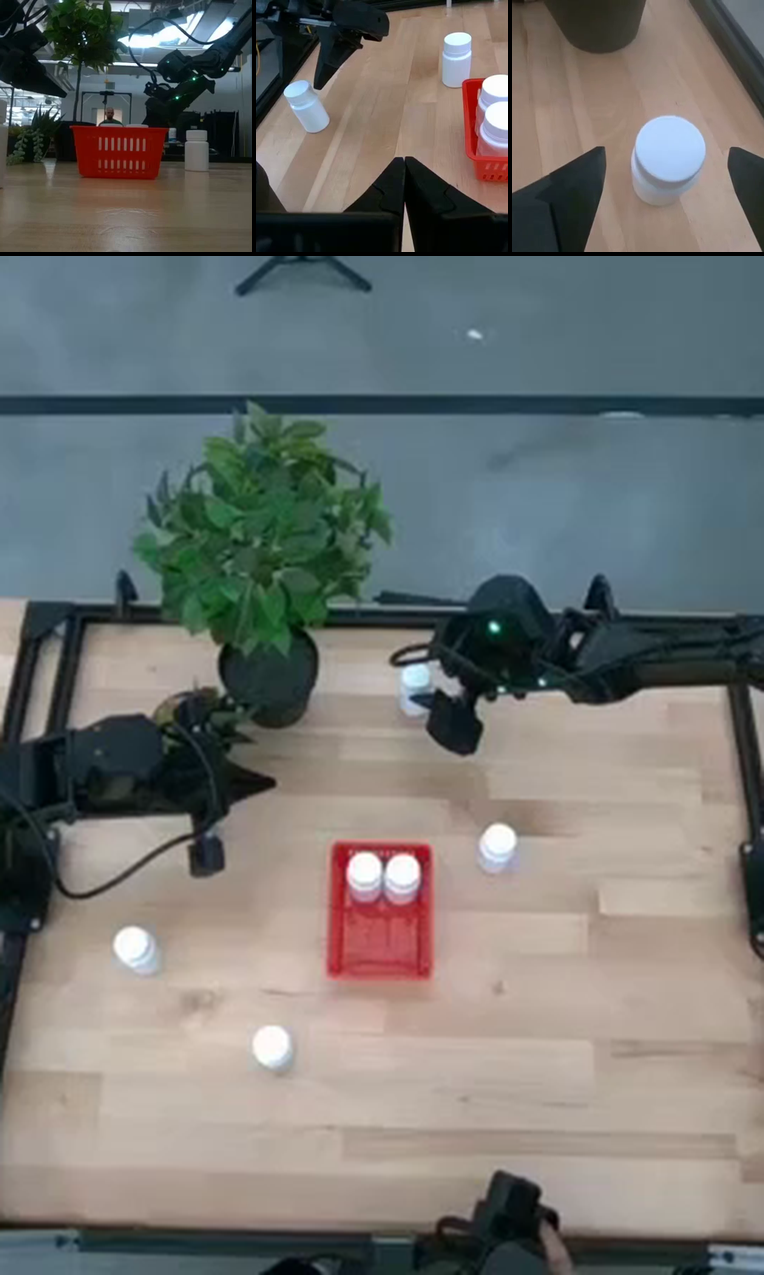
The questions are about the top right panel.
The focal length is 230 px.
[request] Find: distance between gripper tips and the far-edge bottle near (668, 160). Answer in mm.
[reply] about 3 millimetres
